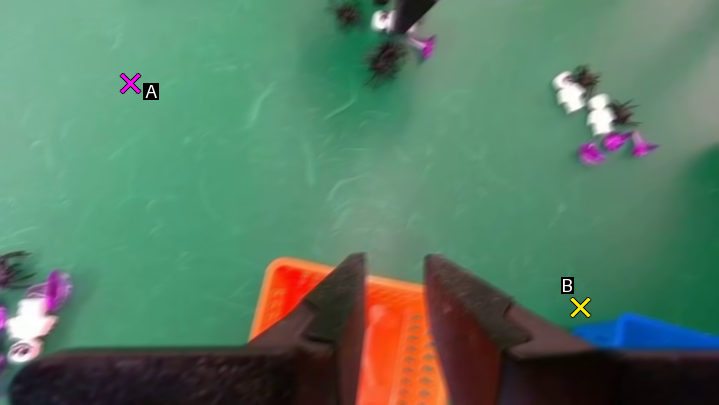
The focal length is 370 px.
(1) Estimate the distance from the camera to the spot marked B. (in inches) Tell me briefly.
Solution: Roughly 11.6 inches from the viewpoint.
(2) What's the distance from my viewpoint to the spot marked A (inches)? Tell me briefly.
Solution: Roughly 10.3 inches from the viewpoint.
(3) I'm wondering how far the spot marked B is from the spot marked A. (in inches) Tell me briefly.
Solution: Estimated: 15.1 inches.
